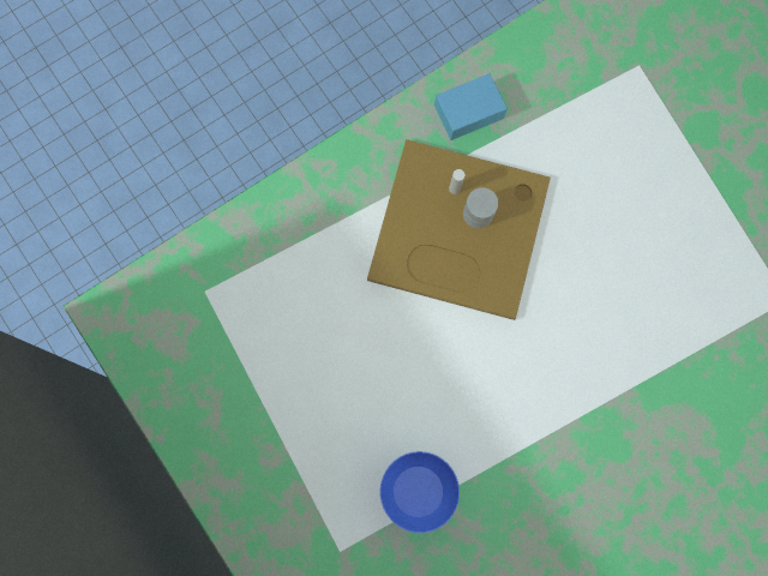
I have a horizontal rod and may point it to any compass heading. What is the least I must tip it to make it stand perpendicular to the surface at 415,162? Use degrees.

Approx. 90°

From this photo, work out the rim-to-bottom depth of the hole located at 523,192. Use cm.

Approx. 0.6cm

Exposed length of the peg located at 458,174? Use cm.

Approx. 5.4cm

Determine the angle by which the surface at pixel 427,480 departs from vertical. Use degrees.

Approx. 90°

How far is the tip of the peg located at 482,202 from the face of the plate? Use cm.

Approx. 4.7cm

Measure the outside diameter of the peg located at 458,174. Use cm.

Approx. 1.4cm

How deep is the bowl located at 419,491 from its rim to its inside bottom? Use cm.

Approx. 3.3cm

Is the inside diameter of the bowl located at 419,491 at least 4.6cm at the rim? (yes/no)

Yes

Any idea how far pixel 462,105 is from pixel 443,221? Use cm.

Approx. 14.2cm

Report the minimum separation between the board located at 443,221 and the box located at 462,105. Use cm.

Approx. 1.7cm

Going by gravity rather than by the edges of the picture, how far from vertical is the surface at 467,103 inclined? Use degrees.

Approx. 90°

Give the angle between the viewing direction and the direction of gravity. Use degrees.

Approx. 11°

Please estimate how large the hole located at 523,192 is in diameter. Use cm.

Approx. 2.2cm

